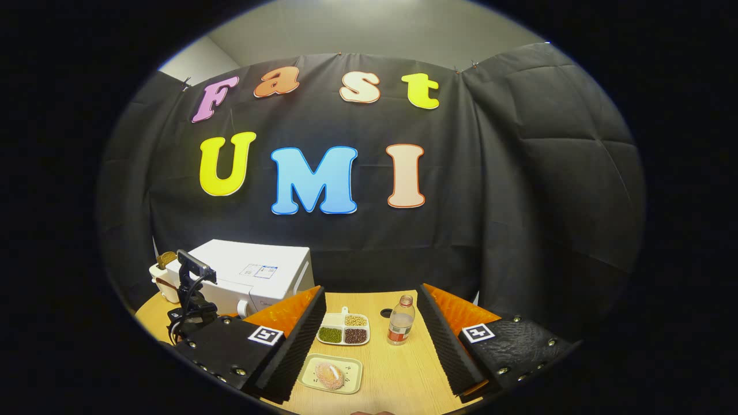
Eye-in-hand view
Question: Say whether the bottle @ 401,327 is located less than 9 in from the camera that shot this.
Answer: nope

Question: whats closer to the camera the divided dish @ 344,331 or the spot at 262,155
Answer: the divided dish @ 344,331

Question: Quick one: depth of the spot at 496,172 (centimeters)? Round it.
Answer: 57 cm

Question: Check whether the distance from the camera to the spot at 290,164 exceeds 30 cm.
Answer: yep

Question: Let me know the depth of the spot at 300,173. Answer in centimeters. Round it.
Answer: 66 cm

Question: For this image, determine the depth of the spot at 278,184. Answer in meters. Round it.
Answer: 0.65 m

